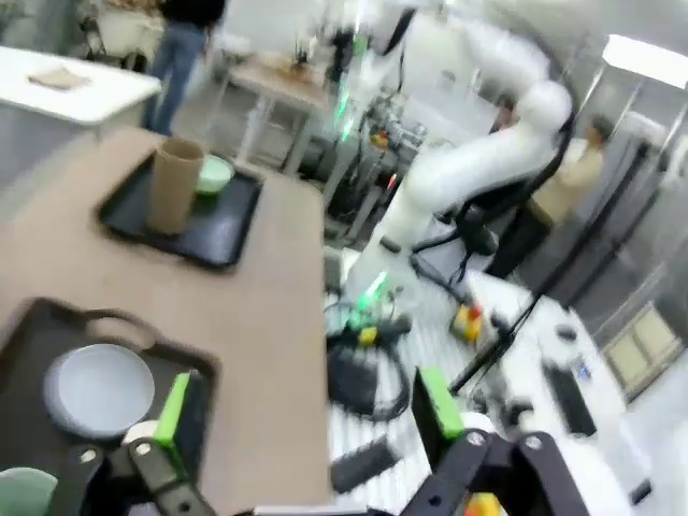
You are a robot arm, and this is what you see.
Question: Tell me by how much the surface at (99,44) is farther from the camera than the white bowl at (100,390).
Answer: The distance from the camera to the surface at (99,44) exceeds that to the white bowl at (100,390) by 2.70 m.

Question: Say how much deeper the surface at (599,34) sits than the surface at (82,184).
Answer: From the camera, the surface at (599,34) is more distant than the surface at (82,184) by 2.07 m.

Question: distance camera the surface at (583,88)
Answer: The photo places the surface at (583,88) at a depth of 3.63 m.

Question: Estimate the distance that separates the white bowl at (100,390) and the surface at (82,184).
Answer: A straight line from the white bowl at (100,390) to the surface at (82,184) would be 0.51 m long.

